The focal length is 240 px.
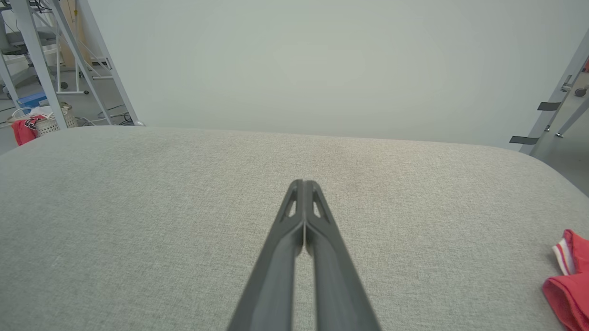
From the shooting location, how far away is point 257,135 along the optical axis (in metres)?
0.459

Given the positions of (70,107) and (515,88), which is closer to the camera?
(515,88)

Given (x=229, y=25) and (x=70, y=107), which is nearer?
(x=229, y=25)

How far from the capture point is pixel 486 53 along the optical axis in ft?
1.588

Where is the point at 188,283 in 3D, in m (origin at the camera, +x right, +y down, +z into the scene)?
(-0.098, 0.110, 0.214)

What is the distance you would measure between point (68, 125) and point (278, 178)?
142.9 centimetres

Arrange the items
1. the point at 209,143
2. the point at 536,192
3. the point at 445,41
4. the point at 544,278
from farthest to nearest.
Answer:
the point at 445,41 → the point at 209,143 → the point at 536,192 → the point at 544,278

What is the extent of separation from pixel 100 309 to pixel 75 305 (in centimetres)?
2.7

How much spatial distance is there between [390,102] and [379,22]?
0.613 feet

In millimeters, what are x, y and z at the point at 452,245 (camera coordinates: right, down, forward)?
(165, 83, 238)

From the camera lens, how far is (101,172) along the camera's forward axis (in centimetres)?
35.6

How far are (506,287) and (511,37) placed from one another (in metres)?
0.521

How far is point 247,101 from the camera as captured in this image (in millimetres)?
676

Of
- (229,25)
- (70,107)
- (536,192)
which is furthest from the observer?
(70,107)

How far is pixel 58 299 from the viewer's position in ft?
0.676

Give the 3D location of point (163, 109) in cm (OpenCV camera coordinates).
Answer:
(-43.1, -18.3, 76.1)

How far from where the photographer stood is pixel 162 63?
66.1 centimetres

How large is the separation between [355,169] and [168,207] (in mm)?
257

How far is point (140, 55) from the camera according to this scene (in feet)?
2.176

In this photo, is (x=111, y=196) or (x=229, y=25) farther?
(x=229, y=25)

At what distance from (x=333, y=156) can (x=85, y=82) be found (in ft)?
8.956

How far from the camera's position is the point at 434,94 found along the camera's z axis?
1.820ft

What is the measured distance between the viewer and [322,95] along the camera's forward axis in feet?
2.019
